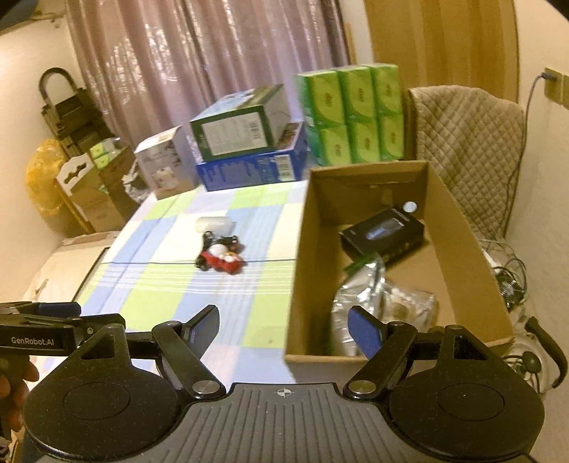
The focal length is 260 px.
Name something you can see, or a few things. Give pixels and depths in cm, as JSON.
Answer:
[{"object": "black product box", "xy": [384, 232], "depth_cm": 41.4}, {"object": "foil pouch", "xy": [359, 296], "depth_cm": 33.6}, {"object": "cardboard box", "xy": [462, 249], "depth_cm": 29.3}]

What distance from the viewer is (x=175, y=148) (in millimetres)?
666

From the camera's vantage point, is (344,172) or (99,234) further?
(99,234)

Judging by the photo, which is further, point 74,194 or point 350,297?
point 74,194

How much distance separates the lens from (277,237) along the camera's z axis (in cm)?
53.3

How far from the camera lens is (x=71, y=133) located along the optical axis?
4.042 ft

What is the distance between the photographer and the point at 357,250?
405 millimetres

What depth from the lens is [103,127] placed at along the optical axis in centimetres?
149.9

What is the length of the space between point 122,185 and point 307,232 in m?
1.24

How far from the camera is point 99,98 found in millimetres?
1358

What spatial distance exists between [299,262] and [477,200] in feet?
2.47

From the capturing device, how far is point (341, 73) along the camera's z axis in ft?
1.61

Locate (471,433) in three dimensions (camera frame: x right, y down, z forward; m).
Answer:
(0.039, 0.039, 0.034)

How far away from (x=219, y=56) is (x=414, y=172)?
4.492 ft

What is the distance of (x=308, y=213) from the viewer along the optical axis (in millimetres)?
388

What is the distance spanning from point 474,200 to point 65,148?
2.09 metres

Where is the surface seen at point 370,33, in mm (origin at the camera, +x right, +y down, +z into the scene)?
(236, -567, 514)

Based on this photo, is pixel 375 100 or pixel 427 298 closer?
pixel 427 298
